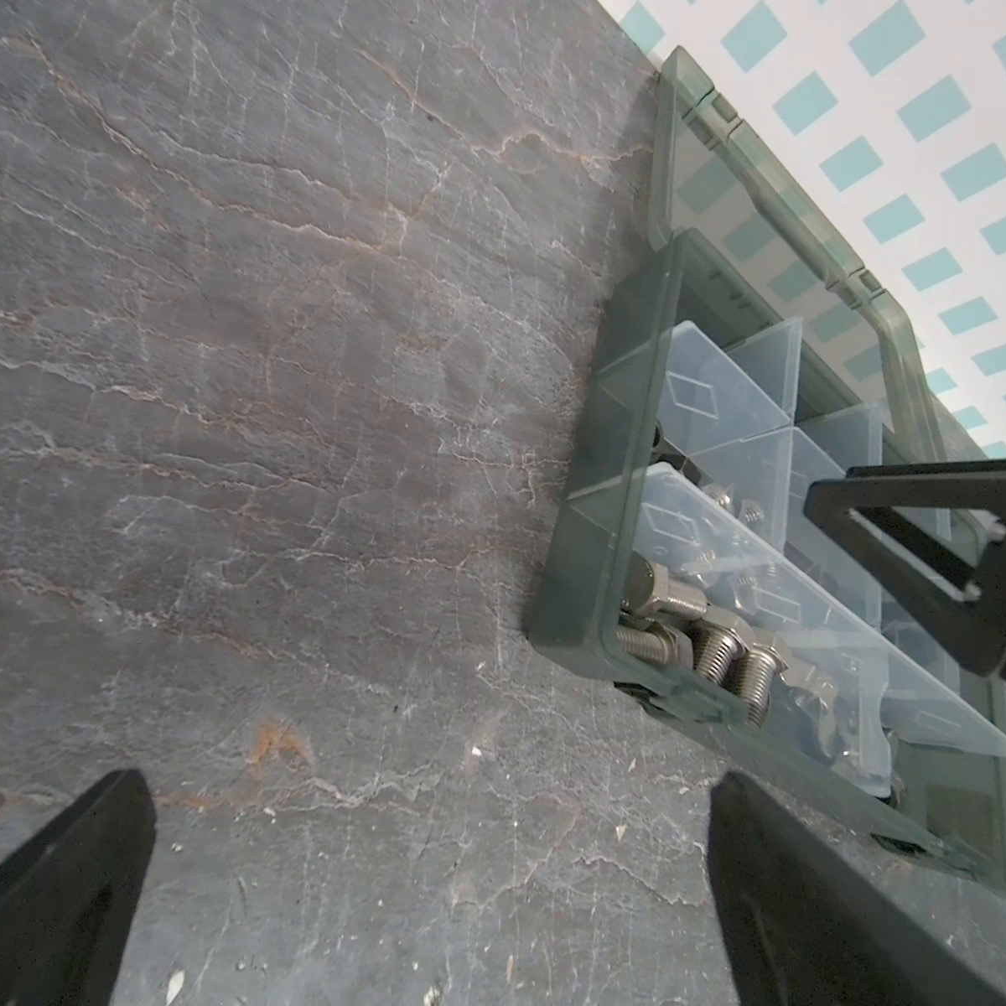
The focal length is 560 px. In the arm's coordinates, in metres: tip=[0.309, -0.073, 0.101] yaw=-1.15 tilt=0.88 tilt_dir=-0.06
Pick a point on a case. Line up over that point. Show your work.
Case: pixel (573, 592)
Spot straight below the gripper: (265, 744)
Offset right in the image ≈ 0.102 m
Offset up in the image ≈ 0.045 m
Image right, in the arm's axes = (cos(yaw), sin(yaw)) = (cos(-1.15), sin(-1.15)) = (0.408, -0.913)
Image up, in the arm's axes = (-sin(yaw), cos(yaw)) = (0.913, 0.408)
Move = offset right * image right + offset up * image up = 0.102 * (0.408, -0.913) + 0.045 * (0.913, 0.408) = (0.083, -0.075) m
Target = tip + move = (0.309, -0.073) + (0.083, -0.075) = (0.392, -0.148) m
Distance to move = sqrt(0.083^2 + (-0.075)^2) = 0.112 m
Lined up already (within 0.02 m)? 0.112 >= 0.02, so no
